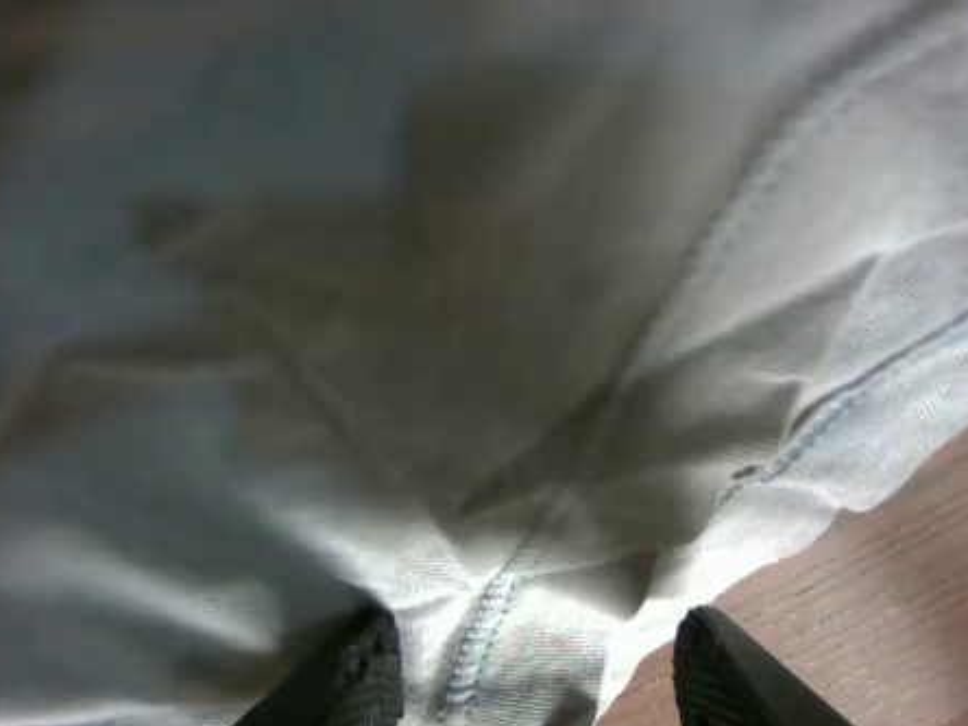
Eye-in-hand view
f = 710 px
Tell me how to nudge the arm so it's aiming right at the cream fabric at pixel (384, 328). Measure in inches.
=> left by 0.5 inches and up by 1.9 inches
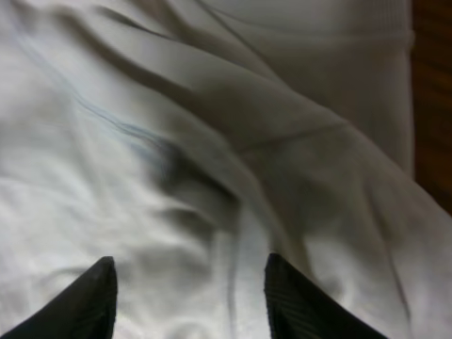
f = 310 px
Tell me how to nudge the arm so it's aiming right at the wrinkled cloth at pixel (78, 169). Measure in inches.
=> left by 1.8 inches and up by 0.7 inches
